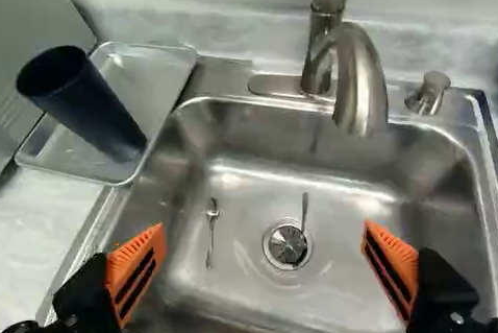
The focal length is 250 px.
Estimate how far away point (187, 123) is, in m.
0.512
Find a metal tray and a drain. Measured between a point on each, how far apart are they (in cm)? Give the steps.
Metal tray: at (146, 75), depth ≈ 52.9 cm
Drain: at (288, 245), depth ≈ 57.1 cm
Difference across the image ≈ 48.2 cm
Depth difference = 57.1 - 52.9 = 4.2 cm
Straight-line distance = √(difference across the image² + depth difference²) = √(48.2² + 4.2²) = 48.4 cm
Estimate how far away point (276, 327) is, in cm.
48.8
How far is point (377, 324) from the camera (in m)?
0.473
